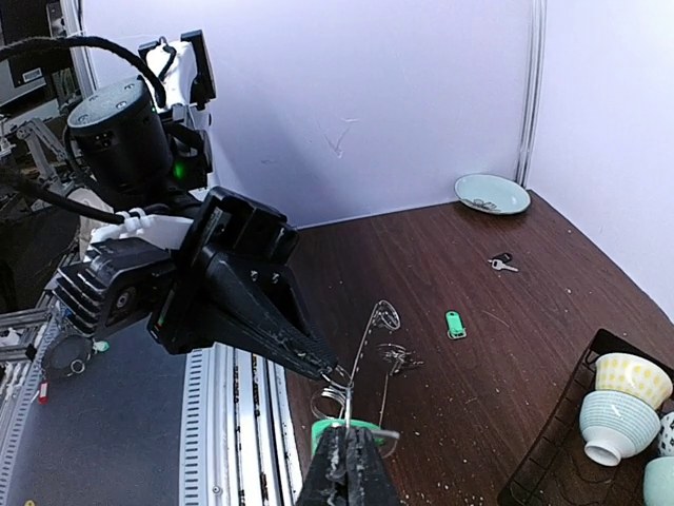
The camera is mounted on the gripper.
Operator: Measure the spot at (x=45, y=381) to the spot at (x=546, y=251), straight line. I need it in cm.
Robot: approx. 102.6 centimetres
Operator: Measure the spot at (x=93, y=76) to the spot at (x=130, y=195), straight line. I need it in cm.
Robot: approx. 61.2 centimetres
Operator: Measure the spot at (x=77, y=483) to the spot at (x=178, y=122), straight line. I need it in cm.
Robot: approx. 50.6 centimetres
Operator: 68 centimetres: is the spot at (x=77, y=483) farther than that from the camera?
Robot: no
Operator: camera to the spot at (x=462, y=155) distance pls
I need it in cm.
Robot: approx. 86.0 centimetres
